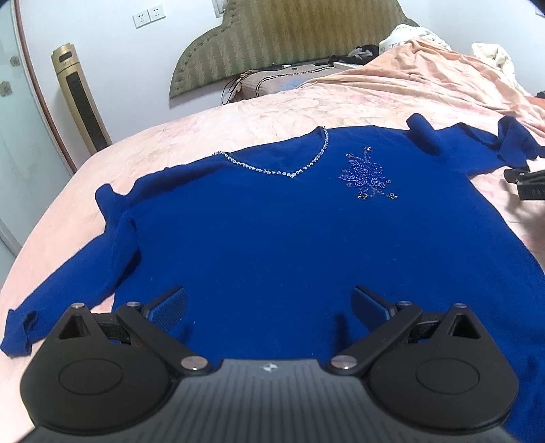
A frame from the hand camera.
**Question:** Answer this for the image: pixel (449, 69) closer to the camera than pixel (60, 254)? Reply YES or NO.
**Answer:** NO

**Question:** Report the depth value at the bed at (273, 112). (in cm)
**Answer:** 53.6 cm

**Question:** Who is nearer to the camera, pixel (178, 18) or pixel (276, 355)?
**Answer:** pixel (276, 355)

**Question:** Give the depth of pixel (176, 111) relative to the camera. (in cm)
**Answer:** 129.2 cm

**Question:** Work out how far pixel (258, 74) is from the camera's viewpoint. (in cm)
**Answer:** 113.7 cm

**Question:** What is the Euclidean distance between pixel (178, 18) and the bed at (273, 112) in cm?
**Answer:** 109.9 cm

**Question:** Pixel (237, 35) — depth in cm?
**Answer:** 111.8 cm

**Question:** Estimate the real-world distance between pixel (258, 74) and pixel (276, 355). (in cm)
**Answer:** 130.5 cm

